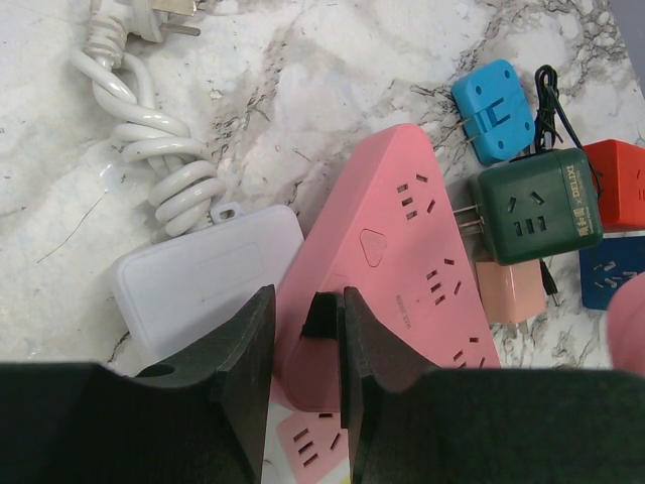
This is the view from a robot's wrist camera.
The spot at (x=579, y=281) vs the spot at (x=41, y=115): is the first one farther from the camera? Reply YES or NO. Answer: YES
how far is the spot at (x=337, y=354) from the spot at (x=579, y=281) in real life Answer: Roughly 0.289 metres
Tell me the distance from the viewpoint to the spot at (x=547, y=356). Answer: Roughly 0.315 metres
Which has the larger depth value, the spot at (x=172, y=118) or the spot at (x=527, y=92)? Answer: The spot at (x=527, y=92)
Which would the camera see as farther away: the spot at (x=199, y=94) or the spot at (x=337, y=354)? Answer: The spot at (x=199, y=94)
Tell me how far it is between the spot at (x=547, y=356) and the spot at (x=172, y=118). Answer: Roughly 0.319 metres
